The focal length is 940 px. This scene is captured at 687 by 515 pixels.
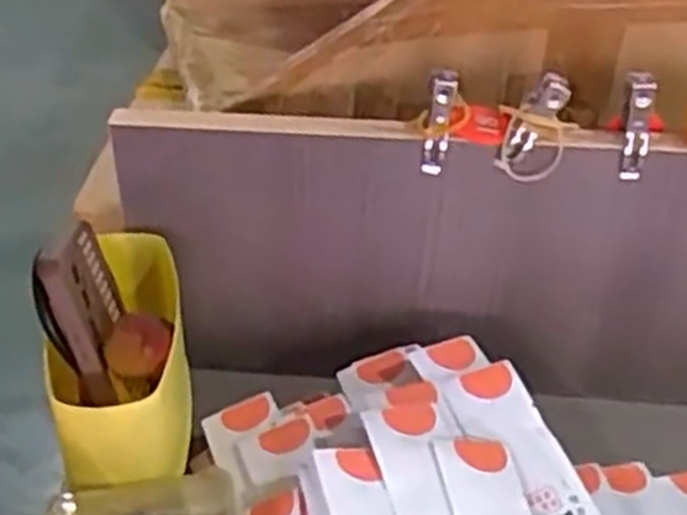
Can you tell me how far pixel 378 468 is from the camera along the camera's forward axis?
50.5cm

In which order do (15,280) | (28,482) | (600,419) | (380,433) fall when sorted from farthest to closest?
(15,280), (28,482), (600,419), (380,433)

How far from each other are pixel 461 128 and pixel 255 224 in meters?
0.14

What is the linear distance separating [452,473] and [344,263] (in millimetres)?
157

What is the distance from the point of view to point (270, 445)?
1.815ft

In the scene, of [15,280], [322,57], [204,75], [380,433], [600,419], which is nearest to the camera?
[380,433]

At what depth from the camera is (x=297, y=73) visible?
1.935ft

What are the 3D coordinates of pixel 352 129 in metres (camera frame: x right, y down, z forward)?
(0.005, -0.075, 0.553)

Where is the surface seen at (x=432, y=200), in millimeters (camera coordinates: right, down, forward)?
(54, -35, 574)

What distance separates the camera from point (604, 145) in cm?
53.9

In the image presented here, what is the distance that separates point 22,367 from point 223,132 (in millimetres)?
1334

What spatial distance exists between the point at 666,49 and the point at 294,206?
0.29 metres

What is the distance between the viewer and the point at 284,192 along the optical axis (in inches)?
22.72

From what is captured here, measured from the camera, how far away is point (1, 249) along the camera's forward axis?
1970mm

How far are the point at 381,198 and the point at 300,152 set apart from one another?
0.190 feet

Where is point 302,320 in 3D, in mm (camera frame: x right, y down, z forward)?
(-27, 43, 633)

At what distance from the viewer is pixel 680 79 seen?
2.264 feet

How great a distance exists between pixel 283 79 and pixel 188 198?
0.312 ft

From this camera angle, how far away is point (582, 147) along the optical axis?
1.781 ft

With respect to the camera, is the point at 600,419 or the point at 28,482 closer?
the point at 600,419

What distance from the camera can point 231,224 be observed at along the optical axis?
591mm

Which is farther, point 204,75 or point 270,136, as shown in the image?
point 204,75

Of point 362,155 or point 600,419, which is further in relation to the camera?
point 600,419
